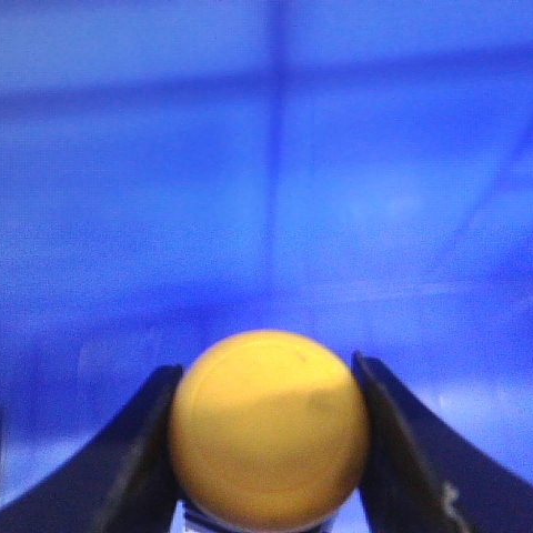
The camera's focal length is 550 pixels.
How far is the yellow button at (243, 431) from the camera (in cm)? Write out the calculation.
Physical span ≈ 3.4 cm
Endpoints: (169, 431), (368, 431)
Apparent span = 368 − 169 = 199 px
Depth = focal length × physical span / apparent span = 550 × 3.4 / 199 = 9.4 cm
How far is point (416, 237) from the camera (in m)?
0.18
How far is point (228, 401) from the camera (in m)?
0.10
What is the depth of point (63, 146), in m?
0.12
